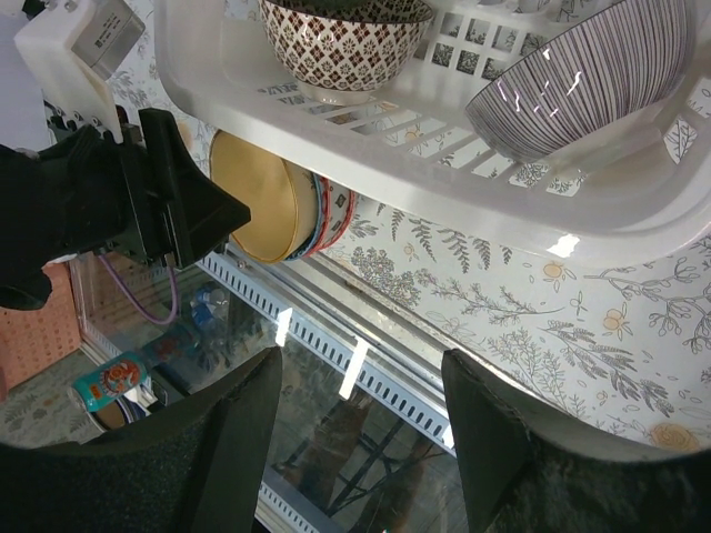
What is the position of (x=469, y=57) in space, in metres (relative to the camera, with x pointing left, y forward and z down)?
(-0.079, 0.309, -0.154)

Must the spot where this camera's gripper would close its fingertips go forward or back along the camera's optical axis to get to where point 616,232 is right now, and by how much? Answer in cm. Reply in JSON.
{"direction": "forward", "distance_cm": 2.7}

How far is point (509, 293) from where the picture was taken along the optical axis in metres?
0.368

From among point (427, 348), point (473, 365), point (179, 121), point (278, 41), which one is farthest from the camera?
point (179, 121)

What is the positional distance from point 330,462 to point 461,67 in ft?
1.696

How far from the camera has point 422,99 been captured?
338mm

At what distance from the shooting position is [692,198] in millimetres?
157

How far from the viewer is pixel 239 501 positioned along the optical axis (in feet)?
0.334

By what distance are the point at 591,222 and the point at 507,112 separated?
0.066m

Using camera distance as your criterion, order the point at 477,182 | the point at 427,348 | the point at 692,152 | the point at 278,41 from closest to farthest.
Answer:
the point at 692,152
the point at 477,182
the point at 278,41
the point at 427,348

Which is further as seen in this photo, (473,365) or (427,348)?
(427,348)

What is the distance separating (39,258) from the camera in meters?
0.178

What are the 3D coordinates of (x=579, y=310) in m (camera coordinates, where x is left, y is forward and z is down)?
(-0.174, 0.342, 0.030)

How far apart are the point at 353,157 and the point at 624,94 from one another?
0.127 meters

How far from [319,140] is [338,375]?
0.345m

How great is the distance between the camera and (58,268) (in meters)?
0.809

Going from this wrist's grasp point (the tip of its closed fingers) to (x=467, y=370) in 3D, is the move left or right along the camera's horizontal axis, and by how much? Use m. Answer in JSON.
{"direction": "right", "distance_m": 0.029}

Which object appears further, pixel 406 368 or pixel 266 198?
pixel 406 368

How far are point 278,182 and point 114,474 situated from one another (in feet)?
0.925

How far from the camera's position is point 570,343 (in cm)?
35.6

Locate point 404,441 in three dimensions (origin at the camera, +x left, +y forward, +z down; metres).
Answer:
(-0.053, 0.503, 0.197)

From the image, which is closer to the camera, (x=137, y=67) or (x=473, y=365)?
(x=473, y=365)

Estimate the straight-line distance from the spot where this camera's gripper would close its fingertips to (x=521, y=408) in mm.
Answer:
74

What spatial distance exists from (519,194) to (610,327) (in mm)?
185

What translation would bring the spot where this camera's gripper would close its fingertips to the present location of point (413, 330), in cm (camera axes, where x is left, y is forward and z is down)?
(-5.5, 28.9, 4.0)

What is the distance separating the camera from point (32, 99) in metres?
0.656

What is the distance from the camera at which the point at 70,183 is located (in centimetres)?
21.1
